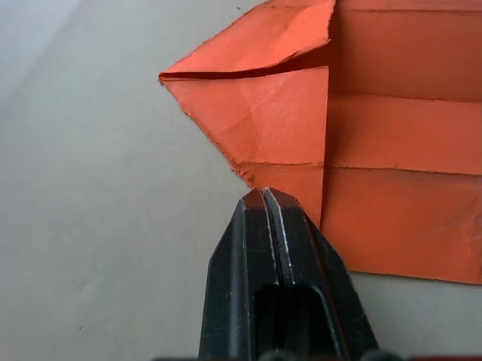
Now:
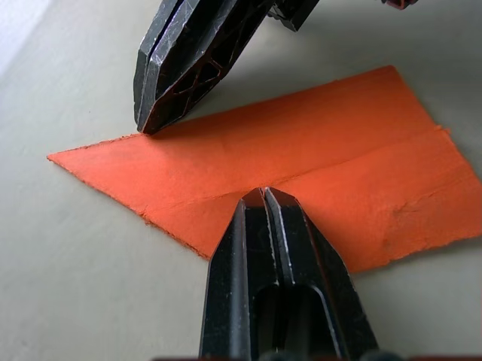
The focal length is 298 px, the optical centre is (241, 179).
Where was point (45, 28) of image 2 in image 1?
out of view
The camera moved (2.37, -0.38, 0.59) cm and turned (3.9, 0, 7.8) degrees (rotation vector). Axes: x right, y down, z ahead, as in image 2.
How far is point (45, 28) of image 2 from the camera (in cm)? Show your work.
In image 1: out of view, so can't triangulate
Depth ≈ 15.5 cm
